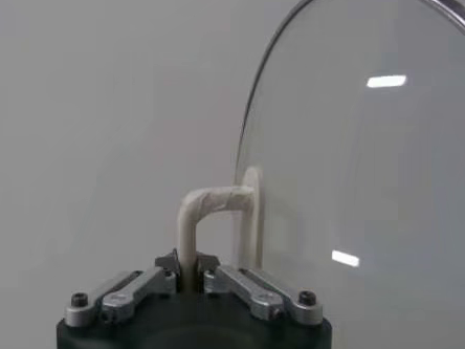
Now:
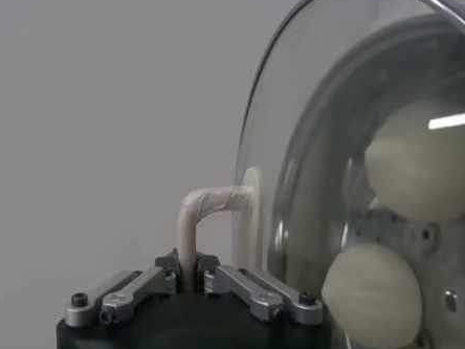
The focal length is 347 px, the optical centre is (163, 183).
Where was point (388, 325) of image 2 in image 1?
out of view
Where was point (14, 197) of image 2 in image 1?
[164, 24]
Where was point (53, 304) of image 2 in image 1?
[201, 122]
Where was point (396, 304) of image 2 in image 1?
out of view
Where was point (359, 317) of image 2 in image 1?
out of view
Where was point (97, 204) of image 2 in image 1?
[245, 22]
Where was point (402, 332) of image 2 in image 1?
out of view
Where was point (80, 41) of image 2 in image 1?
out of view
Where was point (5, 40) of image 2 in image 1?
out of view
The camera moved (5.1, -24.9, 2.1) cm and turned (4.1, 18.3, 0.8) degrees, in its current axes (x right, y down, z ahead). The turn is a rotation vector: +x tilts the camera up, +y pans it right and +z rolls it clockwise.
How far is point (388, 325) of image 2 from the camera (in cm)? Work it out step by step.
Match in image 1: out of view, so can't triangulate
Depth ≈ 24.4 cm
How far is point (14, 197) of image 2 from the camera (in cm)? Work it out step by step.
Match in image 1: (164, 24)
Lens distortion: small
Without the rotation = (164, 24) rotated by (-4.1, -18.3, -0.8) degrees = (49, 47)
Disparity in y = 47 − 197 = -150 px
Pixels from centre = 47 − 183 = -136 px
Depth = (focal length × move down − pixels from centre × move ahead) ÷ disparity = (347 × (-24.9) − (-136) × 2.1) ÷ (-150) = (-8640.3 − (-285.6)) ÷ (-150) = -8354.7 ÷ (-150) = 55.7 cm
